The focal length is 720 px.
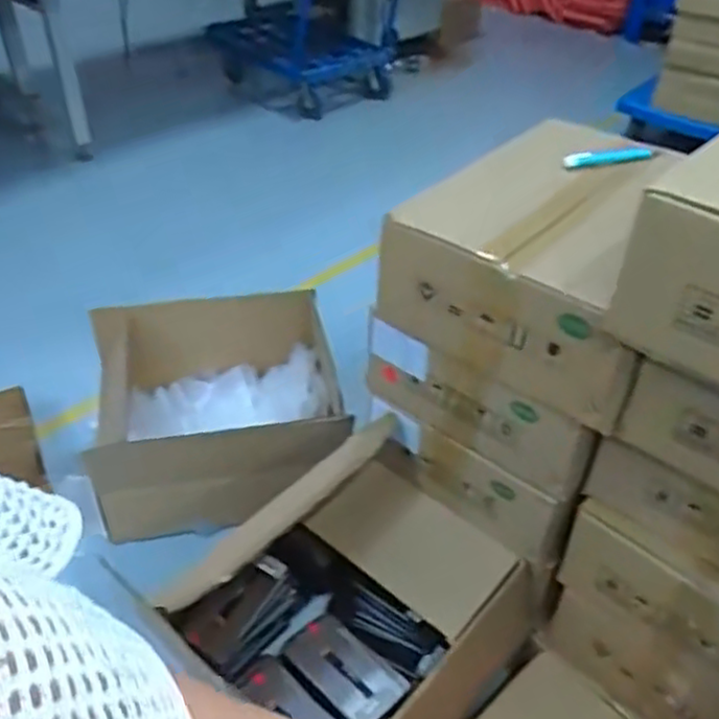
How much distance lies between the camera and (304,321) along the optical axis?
138.2 cm

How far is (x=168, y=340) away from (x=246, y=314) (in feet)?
0.49

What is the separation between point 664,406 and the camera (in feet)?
2.26

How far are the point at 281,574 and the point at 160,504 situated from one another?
1.094ft

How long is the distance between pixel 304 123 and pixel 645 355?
90.00 inches

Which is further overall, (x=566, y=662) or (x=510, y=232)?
(x=566, y=662)

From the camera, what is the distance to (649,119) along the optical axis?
2.29 m

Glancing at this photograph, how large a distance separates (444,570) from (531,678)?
0.19 meters

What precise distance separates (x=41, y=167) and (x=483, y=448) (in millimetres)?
1898

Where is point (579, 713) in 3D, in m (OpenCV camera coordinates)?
(0.284, 0.457, 0.924)

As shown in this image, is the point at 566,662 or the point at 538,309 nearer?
the point at 538,309

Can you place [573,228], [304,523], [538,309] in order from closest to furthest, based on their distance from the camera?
[538,309], [573,228], [304,523]

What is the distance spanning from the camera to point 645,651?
876mm

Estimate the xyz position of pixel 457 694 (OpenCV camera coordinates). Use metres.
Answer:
(0.119, 0.408, 0.872)

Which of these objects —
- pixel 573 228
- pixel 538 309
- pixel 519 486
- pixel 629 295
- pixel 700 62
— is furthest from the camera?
pixel 700 62

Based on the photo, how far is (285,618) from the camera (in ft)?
3.35

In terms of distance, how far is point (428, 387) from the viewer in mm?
914

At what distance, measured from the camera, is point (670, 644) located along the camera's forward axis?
0.84 metres

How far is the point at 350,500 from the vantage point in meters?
1.04

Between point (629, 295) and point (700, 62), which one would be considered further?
point (700, 62)

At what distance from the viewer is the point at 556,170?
2.896 feet

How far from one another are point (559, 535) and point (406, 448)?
23.3cm

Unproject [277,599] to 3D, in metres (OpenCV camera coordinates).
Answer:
(-0.110, 0.323, 0.963)
